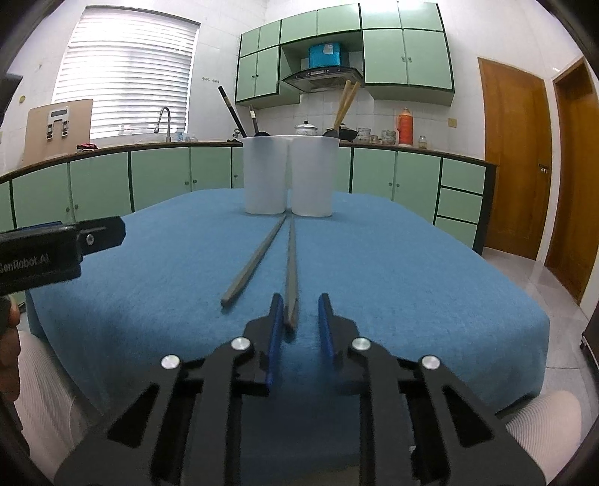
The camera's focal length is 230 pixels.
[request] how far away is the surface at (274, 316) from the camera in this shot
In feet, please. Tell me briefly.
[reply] Looks like 0.3 ft.
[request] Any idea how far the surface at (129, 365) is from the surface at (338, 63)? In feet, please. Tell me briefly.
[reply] Looks like 8.4 ft.
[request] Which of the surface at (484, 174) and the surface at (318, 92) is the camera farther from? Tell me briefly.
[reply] My answer is the surface at (318, 92).
